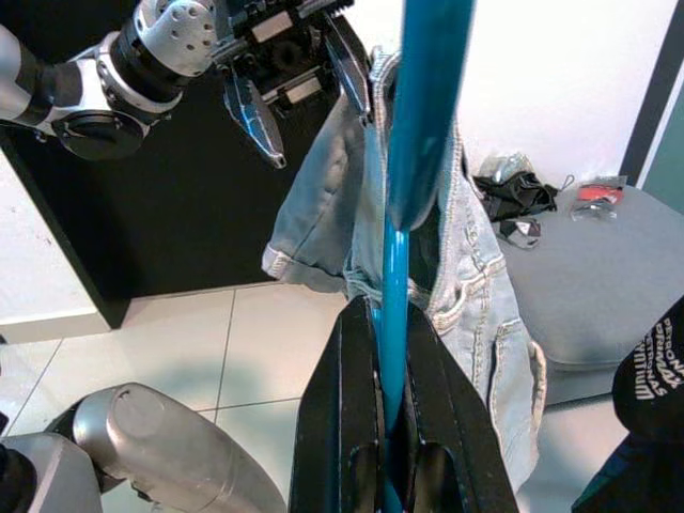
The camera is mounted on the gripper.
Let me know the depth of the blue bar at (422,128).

60 mm

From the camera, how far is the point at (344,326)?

87 mm

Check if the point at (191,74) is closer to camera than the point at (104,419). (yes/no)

Yes

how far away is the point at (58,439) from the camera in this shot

342 mm

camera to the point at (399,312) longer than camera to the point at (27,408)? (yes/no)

No

